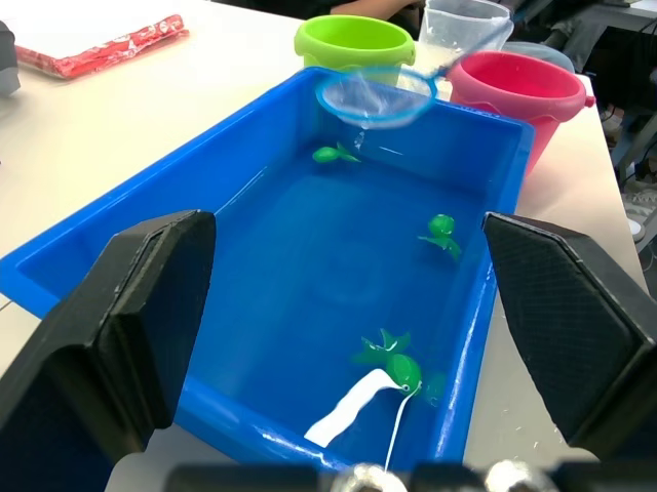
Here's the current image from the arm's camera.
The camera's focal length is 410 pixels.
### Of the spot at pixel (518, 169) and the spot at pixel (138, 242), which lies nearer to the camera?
spot at pixel (138, 242)

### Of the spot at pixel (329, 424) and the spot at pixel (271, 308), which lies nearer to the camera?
spot at pixel (329, 424)

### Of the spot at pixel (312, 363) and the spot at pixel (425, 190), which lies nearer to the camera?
spot at pixel (312, 363)

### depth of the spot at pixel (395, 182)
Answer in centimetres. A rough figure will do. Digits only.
34

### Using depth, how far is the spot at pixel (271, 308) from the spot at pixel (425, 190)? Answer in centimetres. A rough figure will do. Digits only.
17

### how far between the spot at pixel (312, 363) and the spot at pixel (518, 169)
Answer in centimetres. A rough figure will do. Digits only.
17

